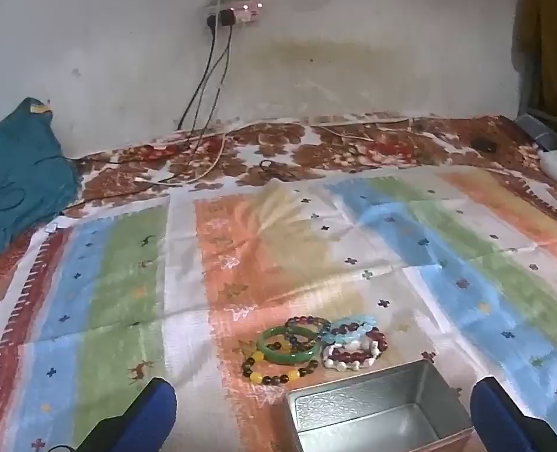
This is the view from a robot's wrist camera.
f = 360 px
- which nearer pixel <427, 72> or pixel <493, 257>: pixel <493, 257>
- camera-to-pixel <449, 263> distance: 541 mm
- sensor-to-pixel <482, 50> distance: 1133 mm
